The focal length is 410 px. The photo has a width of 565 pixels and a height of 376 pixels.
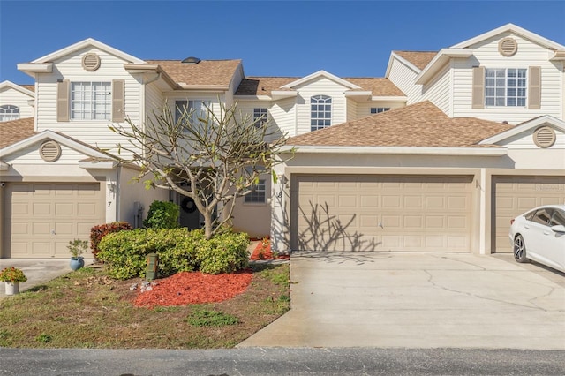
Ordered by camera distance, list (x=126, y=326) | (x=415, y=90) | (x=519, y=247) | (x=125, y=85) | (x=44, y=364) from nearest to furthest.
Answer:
(x=44, y=364), (x=126, y=326), (x=519, y=247), (x=125, y=85), (x=415, y=90)

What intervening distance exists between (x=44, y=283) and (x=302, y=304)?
5.74 meters

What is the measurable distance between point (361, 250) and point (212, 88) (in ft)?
29.1

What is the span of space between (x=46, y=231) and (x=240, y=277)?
6.81 meters

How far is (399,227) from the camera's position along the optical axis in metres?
12.4

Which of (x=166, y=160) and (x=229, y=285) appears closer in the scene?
(x=229, y=285)

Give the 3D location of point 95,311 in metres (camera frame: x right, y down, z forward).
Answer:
(-3.14, 2.07, 6.93)

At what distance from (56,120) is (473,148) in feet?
45.6

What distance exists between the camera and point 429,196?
12.4 m

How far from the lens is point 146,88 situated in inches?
587

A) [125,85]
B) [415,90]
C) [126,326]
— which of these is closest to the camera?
[126,326]

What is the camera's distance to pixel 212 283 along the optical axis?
8.40 meters

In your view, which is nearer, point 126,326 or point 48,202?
point 126,326

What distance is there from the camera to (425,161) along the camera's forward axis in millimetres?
12219

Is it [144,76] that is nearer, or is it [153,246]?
[153,246]

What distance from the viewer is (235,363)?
4957mm

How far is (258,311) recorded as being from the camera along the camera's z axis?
22.6 ft

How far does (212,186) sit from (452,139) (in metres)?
7.41

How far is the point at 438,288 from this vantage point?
8.40 meters

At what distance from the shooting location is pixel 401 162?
12266 mm

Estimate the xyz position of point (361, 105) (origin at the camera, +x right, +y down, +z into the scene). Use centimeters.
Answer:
(365, -381, 1902)

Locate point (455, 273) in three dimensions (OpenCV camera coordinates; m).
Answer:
(4.08, 2.00, 9.69)

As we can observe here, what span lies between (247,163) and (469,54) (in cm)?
958
